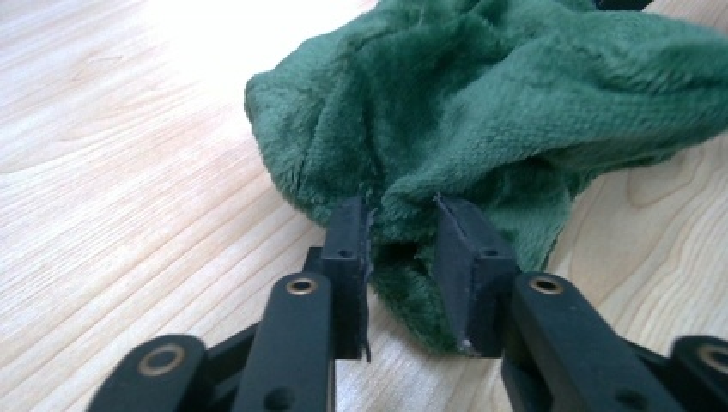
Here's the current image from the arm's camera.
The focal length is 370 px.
distance from camera to pixel (370, 239) (cm)?

About 9.4 cm.

Which of pixel (534, 278) and pixel (697, 316) is at the greater distance from the camera?

Pixel (697, 316).

How far does pixel (514, 301) lie from the point of view of this shot (cm)?

About 6.9 cm.

dist pixel (534, 278) to pixel (697, 316) (cm)?

About 9.0 cm.

camera-to-pixel (617, 253) minus camera-to-pixel (452, 40) (cm)?

About 2.7 cm.

